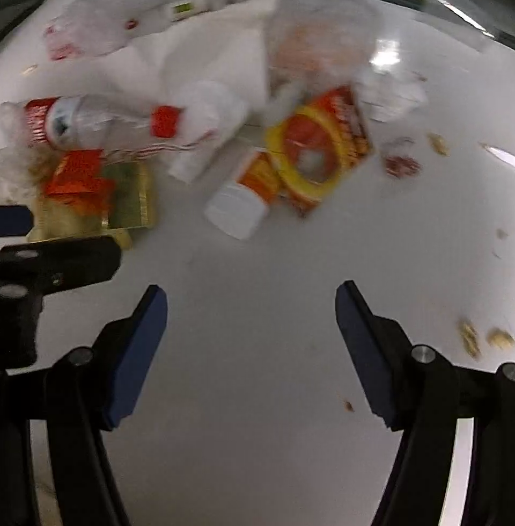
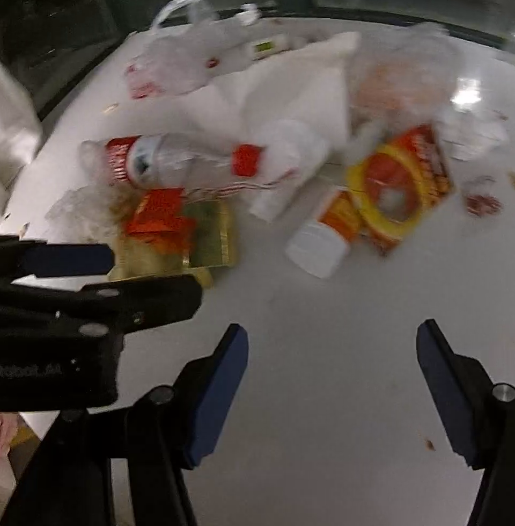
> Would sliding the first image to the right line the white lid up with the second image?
yes
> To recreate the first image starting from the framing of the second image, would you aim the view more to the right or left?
right
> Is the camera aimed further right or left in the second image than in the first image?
left
